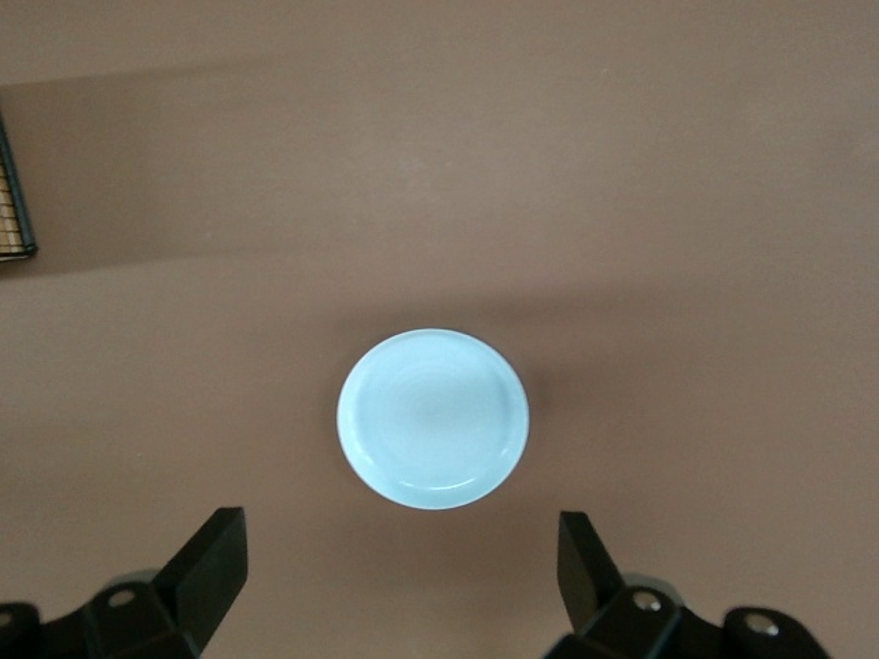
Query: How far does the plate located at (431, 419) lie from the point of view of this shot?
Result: 21.0 in.
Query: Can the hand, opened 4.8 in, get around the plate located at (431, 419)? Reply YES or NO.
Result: NO.
